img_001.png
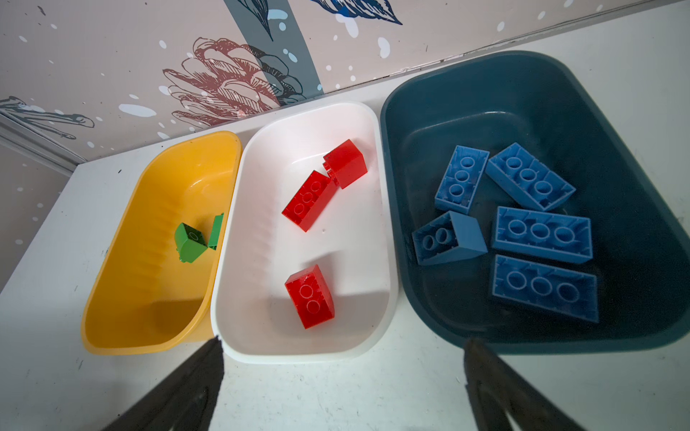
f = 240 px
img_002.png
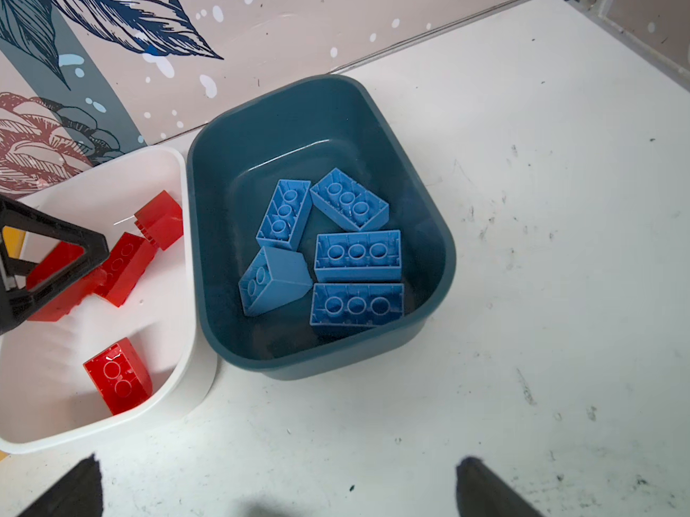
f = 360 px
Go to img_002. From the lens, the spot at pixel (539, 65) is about 394 millimetres away.
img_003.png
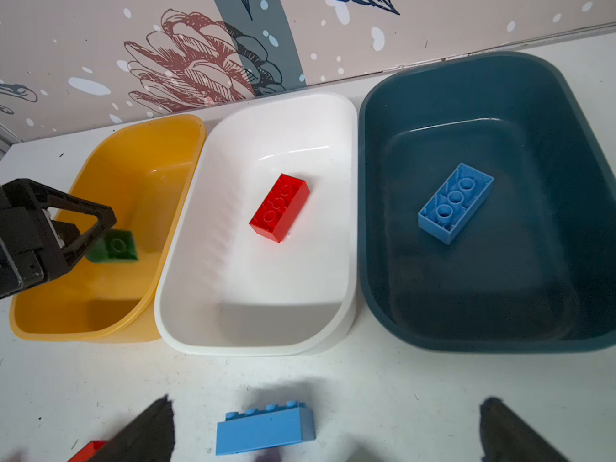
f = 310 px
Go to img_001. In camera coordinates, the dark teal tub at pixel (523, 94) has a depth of 249 millimetres.
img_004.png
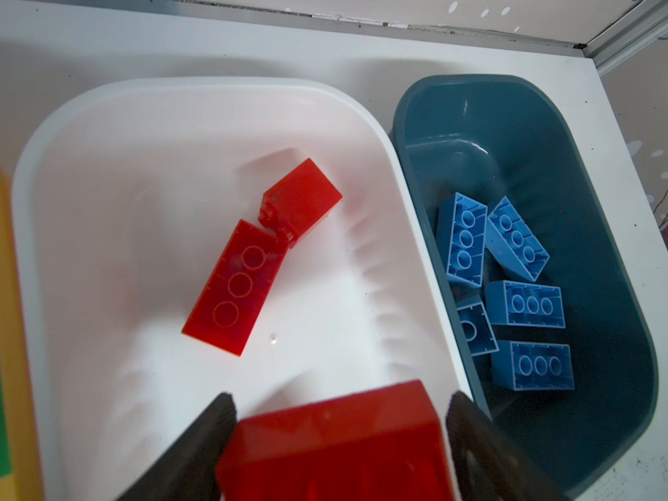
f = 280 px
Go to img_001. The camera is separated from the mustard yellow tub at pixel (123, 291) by 285 millimetres.
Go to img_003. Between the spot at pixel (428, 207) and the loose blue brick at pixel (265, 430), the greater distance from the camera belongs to the spot at pixel (428, 207).
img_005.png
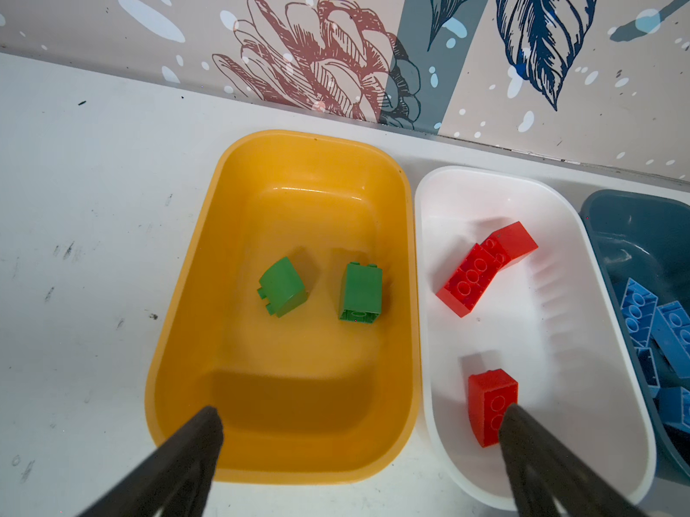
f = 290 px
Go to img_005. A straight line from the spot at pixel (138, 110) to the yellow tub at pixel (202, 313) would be 262 millimetres long.
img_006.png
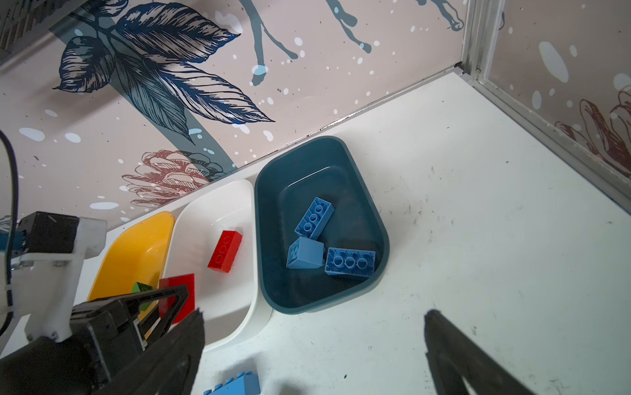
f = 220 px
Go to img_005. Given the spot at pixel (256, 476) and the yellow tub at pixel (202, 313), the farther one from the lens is the yellow tub at pixel (202, 313).
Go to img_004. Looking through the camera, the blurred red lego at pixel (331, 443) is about 74 millimetres away.
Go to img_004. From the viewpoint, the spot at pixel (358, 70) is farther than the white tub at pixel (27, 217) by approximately 146 millimetres.
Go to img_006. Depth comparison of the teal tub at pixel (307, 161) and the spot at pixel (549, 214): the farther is the teal tub at pixel (307, 161).
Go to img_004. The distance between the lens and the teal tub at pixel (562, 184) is 224 millimetres.
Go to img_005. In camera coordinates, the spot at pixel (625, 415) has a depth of 203 millimetres.
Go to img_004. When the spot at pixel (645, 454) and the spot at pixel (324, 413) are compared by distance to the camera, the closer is the spot at pixel (324, 413).
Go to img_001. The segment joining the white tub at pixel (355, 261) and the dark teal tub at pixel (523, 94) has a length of 238 millimetres.
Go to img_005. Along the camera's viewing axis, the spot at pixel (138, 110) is 340 millimetres out.
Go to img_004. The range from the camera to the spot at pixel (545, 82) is 334 millimetres.
